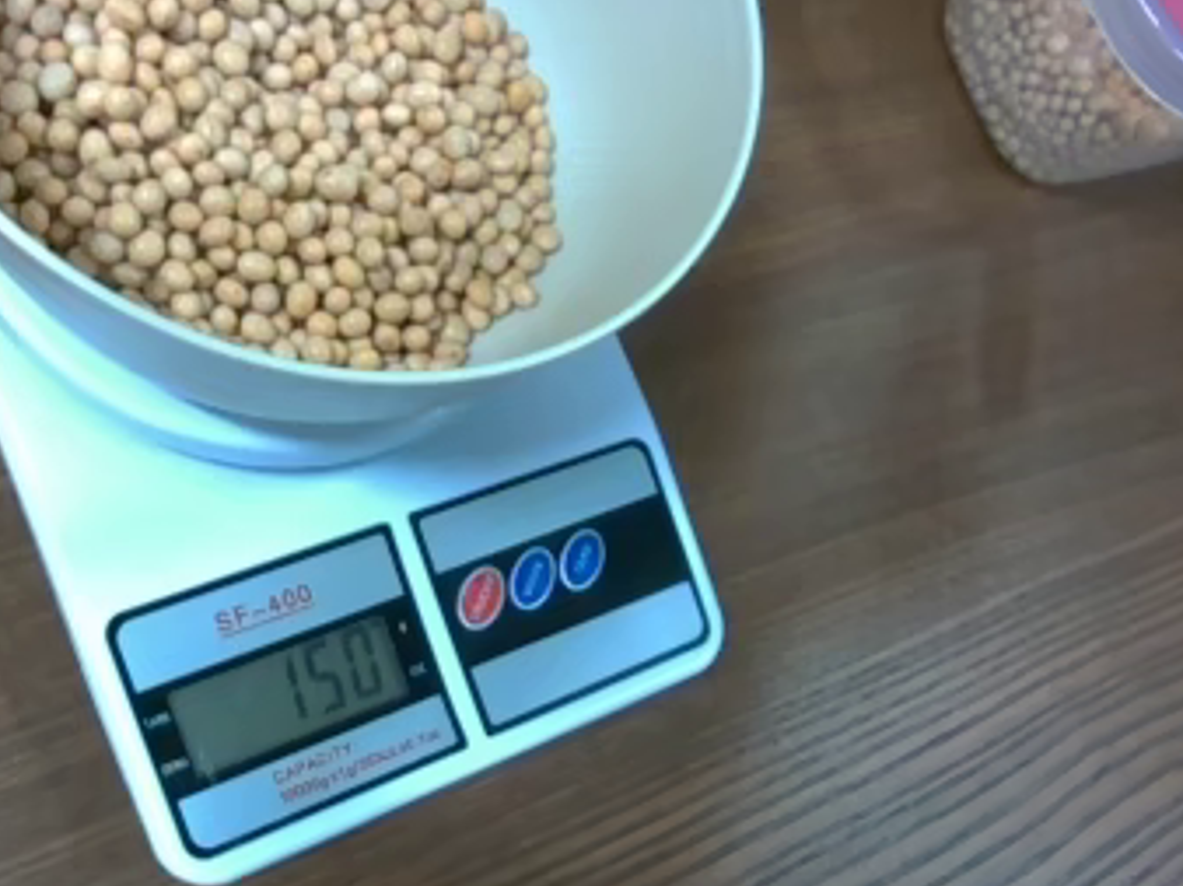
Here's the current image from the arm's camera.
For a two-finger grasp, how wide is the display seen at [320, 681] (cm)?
2.0 centimeters.

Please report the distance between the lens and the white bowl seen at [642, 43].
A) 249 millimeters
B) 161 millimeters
A) 249 millimeters

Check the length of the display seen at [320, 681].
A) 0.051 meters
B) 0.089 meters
A) 0.051 meters

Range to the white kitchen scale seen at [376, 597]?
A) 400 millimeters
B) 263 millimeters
B) 263 millimeters

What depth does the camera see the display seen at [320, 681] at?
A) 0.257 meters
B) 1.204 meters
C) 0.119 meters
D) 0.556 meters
A) 0.257 meters

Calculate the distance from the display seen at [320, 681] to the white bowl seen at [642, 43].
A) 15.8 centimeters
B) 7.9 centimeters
A) 15.8 centimeters

